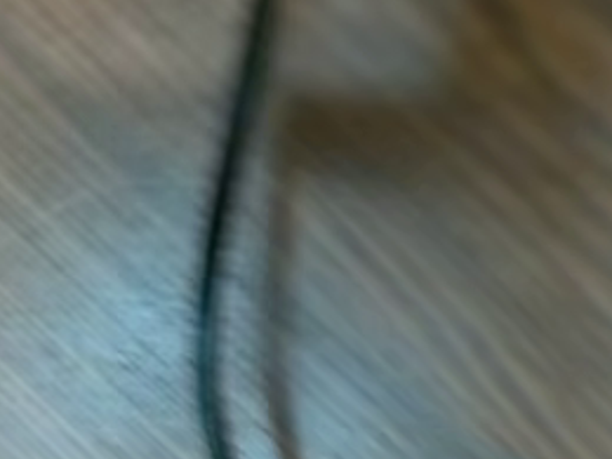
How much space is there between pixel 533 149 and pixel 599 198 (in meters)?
0.014

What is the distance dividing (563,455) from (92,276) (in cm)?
10.0

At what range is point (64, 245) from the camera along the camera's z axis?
0.159 meters

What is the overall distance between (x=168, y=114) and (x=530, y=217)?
0.069 m

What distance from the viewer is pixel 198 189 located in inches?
5.80

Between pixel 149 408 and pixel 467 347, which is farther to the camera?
pixel 149 408

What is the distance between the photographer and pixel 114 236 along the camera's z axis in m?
0.155

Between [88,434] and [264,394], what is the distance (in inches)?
1.79

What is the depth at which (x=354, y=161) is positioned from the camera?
0.454ft

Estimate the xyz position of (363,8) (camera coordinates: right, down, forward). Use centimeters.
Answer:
(1.0, -3.7, 13.1)

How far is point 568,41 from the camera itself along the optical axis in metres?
0.124

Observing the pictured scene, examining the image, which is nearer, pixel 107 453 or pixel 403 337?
pixel 403 337

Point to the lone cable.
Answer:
[213, 276]

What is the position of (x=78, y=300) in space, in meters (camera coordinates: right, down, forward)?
(-0.049, 0.015, 0.162)

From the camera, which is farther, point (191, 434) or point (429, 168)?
point (191, 434)

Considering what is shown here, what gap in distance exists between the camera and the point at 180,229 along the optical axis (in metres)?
0.151

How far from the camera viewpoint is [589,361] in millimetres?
139

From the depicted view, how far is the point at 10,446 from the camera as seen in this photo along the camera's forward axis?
0.587 feet
